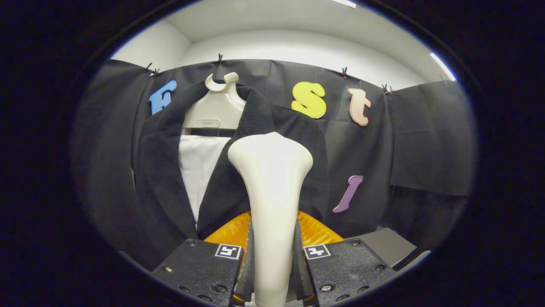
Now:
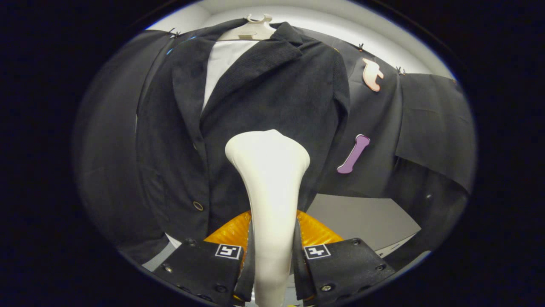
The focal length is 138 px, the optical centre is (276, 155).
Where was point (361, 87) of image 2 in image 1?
[349, 126]
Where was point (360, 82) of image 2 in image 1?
[348, 121]
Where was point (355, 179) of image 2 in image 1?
[353, 212]
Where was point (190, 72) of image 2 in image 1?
[167, 191]
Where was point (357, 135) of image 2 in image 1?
[350, 178]
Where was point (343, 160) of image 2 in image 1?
[338, 202]
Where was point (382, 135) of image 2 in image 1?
[375, 167]
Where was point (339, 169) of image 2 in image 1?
[335, 210]
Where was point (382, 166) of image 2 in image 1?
[379, 196]
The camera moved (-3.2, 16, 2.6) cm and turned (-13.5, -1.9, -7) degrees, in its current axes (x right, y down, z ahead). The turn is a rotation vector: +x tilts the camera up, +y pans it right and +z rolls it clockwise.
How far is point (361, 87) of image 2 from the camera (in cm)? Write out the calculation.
Same point in image 1: (349, 126)
Lens distortion: too large to triangulate
Estimated depth ≈ 59.3 cm
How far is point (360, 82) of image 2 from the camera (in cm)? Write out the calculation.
Same point in image 1: (348, 121)
Lens distortion: too large to triangulate
Estimated depth ≈ 58.3 cm
